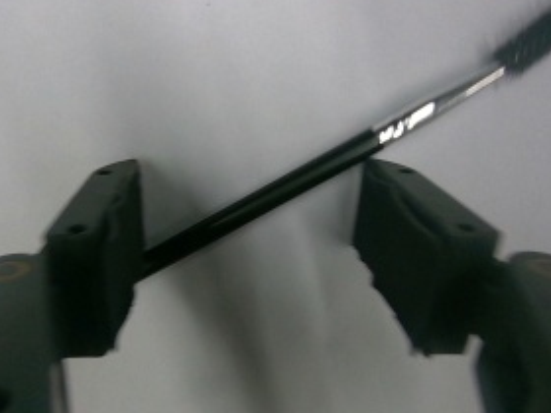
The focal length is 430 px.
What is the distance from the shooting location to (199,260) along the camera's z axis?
0.108 meters

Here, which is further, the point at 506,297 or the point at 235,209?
the point at 235,209

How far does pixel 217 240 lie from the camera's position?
0.107m

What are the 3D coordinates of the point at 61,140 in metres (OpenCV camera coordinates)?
(-0.051, -0.016, 0.096)

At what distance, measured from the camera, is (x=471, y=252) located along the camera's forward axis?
2.80 inches

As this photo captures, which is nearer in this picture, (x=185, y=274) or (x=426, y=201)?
(x=426, y=201)

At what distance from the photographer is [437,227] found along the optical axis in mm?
74

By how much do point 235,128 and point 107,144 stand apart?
0.031 meters

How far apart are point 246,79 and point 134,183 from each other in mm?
35

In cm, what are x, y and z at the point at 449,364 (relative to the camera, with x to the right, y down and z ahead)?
(4.8, 4.4, 12.5)

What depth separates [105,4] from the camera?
90mm

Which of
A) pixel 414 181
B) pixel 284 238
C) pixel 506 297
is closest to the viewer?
pixel 506 297

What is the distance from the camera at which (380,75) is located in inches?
4.02

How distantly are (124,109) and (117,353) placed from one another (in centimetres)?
6.5

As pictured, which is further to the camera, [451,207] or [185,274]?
[185,274]

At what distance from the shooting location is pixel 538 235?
0.388 ft

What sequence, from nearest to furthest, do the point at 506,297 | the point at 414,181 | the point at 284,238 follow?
1. the point at 506,297
2. the point at 414,181
3. the point at 284,238

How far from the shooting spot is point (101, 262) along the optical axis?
0.067 meters

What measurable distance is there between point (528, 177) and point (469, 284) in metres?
0.055

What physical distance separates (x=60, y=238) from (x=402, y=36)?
8.4 centimetres

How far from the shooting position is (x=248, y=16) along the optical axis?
0.311ft

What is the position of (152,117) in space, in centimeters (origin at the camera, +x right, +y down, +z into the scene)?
(-2.9, -2.1, 9.7)

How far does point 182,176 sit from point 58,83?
35 mm
